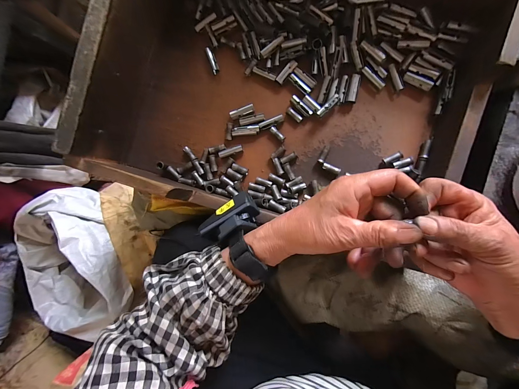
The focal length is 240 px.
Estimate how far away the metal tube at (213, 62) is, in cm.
35.8
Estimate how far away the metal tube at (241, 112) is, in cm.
35.1
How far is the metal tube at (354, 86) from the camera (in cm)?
33.0
